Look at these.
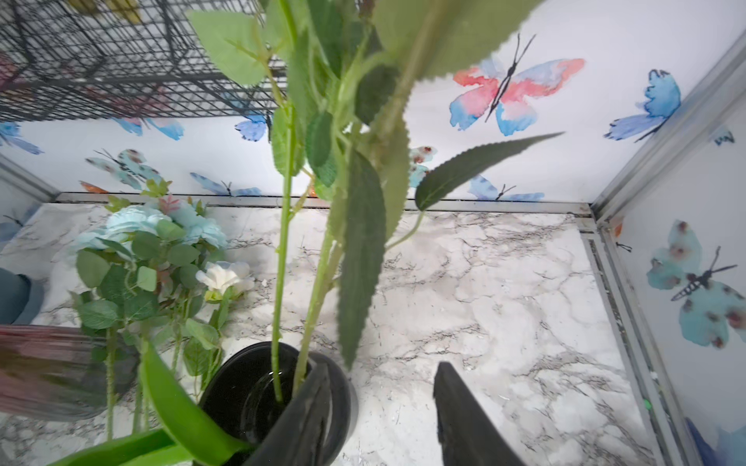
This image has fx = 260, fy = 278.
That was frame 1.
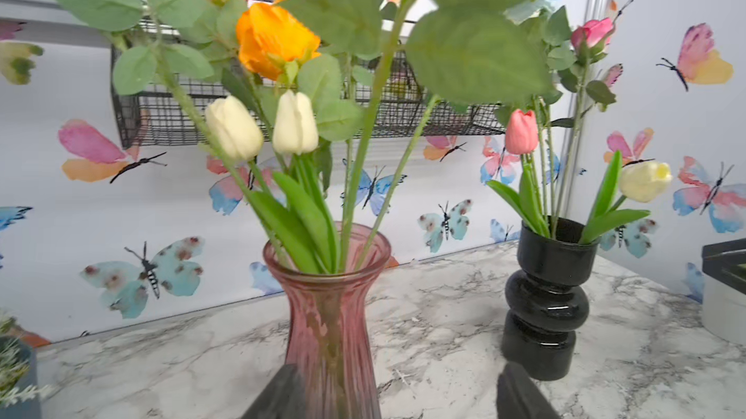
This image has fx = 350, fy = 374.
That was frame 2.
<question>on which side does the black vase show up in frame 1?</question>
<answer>left</answer>
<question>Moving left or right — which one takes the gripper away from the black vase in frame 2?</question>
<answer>left</answer>
